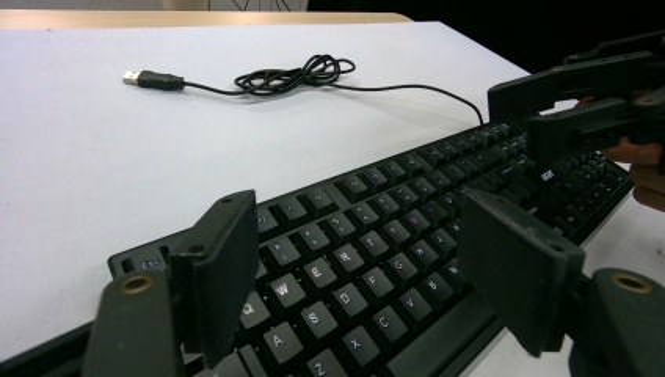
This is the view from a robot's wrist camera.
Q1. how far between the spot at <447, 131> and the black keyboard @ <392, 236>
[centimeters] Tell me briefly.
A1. It comes to 18.9cm.

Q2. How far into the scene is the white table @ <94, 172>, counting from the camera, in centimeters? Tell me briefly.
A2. It's 20.5cm away.

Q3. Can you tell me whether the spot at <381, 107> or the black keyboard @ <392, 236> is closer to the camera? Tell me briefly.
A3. The black keyboard @ <392, 236> sits closer.

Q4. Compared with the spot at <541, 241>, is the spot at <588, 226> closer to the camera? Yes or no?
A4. No.

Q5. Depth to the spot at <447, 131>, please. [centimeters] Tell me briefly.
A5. I'd say 34.2cm.

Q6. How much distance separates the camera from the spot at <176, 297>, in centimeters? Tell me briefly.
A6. Roughly 6.8cm from the viewpoint.

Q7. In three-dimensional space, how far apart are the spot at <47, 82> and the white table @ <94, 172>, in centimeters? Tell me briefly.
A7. Around 11.0cm, point to point.

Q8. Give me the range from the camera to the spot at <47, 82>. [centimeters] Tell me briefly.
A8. It's 25.4cm away.

